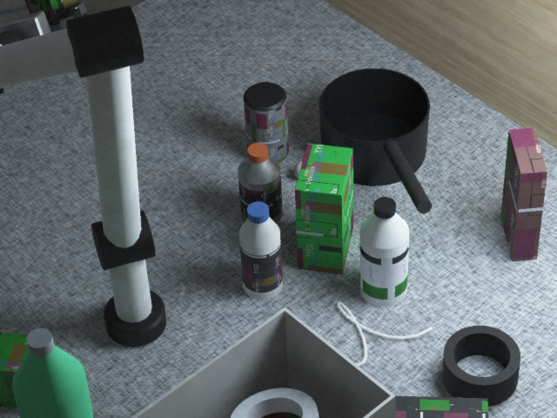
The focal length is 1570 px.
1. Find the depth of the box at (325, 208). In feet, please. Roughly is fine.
7 feet
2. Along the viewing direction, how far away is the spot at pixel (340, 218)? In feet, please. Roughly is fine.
7 feet
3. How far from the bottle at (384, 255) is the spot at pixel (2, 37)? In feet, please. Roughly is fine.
2 feet
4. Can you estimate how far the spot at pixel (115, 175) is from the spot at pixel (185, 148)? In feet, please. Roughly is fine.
2 feet
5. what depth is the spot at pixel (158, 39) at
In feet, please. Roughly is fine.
9 feet
